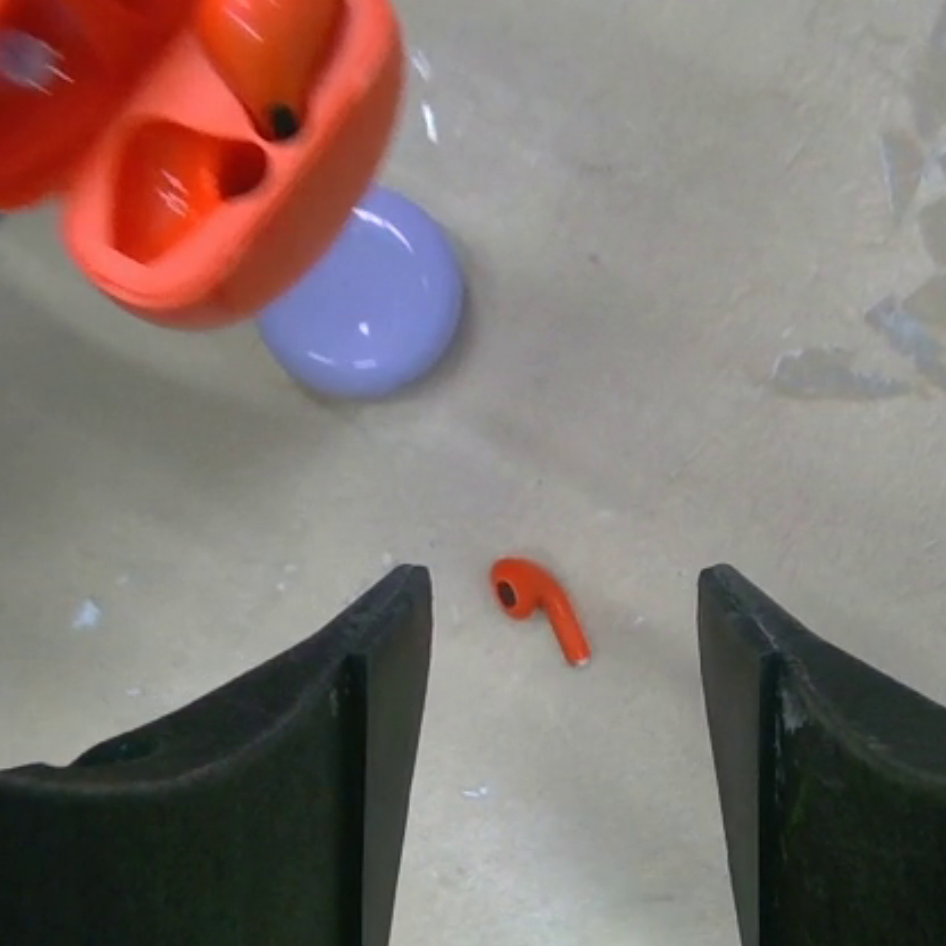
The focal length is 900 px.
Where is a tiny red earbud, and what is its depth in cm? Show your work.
Pixel: (521, 585)
Endpoints: (495, 567), (586, 639)
Apparent span = sqrt((586 - 495)^2 + (639 - 567)^2) = 116 px
Actual span ≈ 2.8 cm
Depth = focal length * actual span / apparent span = 900 * 2.8 / 116 = 21.7 cm
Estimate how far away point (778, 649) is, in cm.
10.4
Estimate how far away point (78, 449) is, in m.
0.224
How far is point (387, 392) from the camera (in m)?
0.209
